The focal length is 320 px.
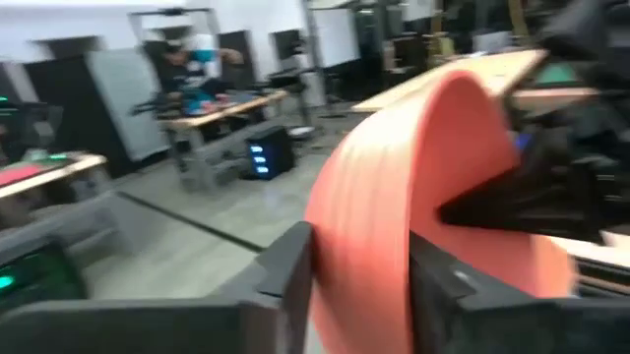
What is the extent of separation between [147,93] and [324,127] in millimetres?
2109

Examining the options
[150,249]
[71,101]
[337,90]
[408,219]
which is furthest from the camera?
[337,90]

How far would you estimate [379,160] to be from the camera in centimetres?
8.4

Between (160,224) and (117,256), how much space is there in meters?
0.411

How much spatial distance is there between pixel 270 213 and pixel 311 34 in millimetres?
2603

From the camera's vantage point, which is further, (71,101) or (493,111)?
(71,101)

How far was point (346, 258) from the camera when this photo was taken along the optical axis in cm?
8.2

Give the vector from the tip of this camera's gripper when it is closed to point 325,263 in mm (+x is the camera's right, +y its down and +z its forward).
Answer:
(-8, 4, -21)

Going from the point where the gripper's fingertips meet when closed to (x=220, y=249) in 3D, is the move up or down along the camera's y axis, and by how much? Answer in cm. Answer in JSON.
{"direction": "down", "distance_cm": 43.0}

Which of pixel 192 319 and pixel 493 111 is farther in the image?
pixel 493 111

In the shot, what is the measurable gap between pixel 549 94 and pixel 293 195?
1766mm

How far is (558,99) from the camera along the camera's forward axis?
141.8 centimetres

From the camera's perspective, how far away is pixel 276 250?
0.081 meters

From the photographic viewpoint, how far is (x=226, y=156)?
3021 millimetres

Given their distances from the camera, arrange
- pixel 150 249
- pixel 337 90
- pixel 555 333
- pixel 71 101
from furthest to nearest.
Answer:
pixel 337 90, pixel 71 101, pixel 150 249, pixel 555 333

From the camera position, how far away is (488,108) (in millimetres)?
145

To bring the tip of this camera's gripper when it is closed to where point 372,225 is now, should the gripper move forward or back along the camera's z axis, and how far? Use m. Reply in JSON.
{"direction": "back", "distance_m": 0.031}

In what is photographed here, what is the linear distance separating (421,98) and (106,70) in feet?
13.117

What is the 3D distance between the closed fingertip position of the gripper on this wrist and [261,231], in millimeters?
2105

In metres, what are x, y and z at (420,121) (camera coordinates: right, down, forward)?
(0.027, -0.015, 0.082)

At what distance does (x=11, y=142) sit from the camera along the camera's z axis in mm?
2208

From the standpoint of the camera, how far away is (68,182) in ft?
6.728

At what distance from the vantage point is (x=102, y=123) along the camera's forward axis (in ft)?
10.771

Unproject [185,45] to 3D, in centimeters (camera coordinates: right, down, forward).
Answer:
(-115.7, -117.8, 277.6)

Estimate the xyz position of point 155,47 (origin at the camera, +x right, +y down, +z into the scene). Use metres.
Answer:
(-1.355, -1.104, 2.635)

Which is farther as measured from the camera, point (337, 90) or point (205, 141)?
point (337, 90)

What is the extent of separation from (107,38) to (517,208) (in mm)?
4040
